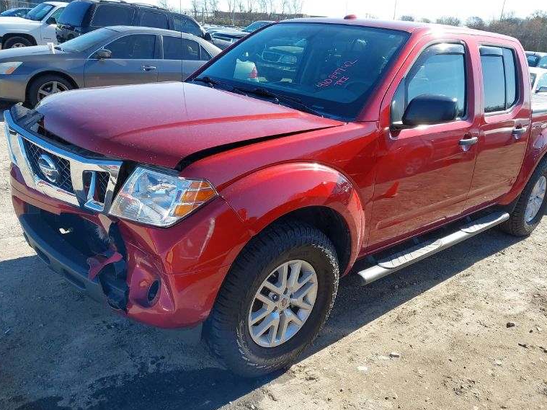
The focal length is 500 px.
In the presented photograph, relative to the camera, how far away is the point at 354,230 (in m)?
2.95

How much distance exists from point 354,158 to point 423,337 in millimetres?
1411

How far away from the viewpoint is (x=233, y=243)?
7.56ft

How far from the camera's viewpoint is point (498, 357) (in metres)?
3.25

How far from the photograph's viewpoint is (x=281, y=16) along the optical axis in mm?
52221

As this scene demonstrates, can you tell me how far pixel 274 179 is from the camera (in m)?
2.42

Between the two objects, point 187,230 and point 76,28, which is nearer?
point 187,230

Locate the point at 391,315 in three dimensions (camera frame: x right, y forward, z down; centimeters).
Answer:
(87, 364, 81)

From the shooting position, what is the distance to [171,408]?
2561mm

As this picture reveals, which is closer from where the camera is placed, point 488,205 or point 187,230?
point 187,230

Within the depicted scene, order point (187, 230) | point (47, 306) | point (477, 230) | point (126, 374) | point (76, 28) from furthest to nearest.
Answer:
1. point (76, 28)
2. point (477, 230)
3. point (47, 306)
4. point (126, 374)
5. point (187, 230)

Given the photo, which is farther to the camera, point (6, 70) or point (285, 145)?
point (6, 70)

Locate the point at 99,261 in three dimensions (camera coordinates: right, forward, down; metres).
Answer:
(-0.85, 2.45, 0.27)

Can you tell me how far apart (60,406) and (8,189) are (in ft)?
11.0

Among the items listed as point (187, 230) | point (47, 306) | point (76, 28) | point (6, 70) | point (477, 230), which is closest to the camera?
point (187, 230)

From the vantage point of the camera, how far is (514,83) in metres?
4.32

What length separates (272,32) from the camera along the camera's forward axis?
4003mm

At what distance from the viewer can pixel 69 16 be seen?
1118cm

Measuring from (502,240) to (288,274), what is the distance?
11.3ft

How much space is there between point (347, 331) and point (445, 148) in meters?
1.43

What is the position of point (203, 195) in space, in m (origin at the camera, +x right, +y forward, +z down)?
(-0.31, 2.23, -0.04)

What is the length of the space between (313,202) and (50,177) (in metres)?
1.37

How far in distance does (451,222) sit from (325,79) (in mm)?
1663
